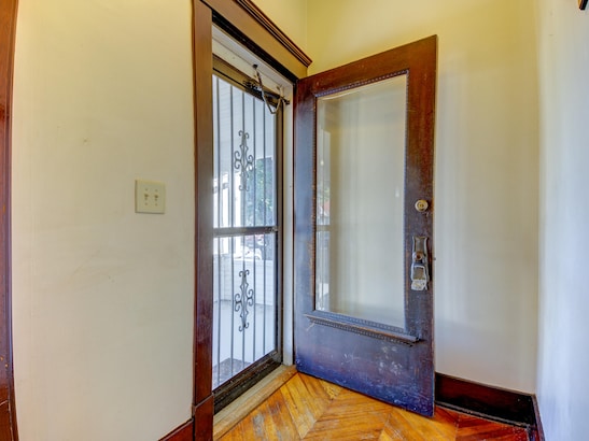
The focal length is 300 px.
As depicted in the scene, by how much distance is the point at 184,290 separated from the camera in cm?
122

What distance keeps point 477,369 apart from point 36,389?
193cm

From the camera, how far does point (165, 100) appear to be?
3.74 ft

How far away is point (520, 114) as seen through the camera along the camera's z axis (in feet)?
5.08

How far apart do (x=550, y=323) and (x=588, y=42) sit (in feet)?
3.28

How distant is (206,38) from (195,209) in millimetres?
748

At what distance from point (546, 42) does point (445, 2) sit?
674 mm

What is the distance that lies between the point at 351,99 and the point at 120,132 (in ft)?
4.73

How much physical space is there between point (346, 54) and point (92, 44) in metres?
1.54

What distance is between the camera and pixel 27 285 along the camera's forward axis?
796 mm

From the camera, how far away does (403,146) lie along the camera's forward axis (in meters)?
1.79

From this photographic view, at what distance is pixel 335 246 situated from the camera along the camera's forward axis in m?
2.06

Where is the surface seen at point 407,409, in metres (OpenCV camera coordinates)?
(0.60, 1.00, 1.64)

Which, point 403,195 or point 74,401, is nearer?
point 74,401

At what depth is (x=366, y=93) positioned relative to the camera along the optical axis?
1.90 meters

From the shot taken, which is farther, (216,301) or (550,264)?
(216,301)

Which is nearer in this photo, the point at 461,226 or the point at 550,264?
the point at 550,264

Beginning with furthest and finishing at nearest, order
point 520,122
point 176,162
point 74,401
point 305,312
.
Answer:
point 305,312
point 520,122
point 176,162
point 74,401

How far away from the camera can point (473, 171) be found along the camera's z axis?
1.65 meters

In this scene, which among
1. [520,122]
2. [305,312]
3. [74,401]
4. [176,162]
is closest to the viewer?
[74,401]

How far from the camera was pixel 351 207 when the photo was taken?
2.01m

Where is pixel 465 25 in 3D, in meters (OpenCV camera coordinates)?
(0.91, -1.05, 1.67)

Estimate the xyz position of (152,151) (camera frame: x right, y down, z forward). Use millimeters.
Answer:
(-525, -255, 1092)
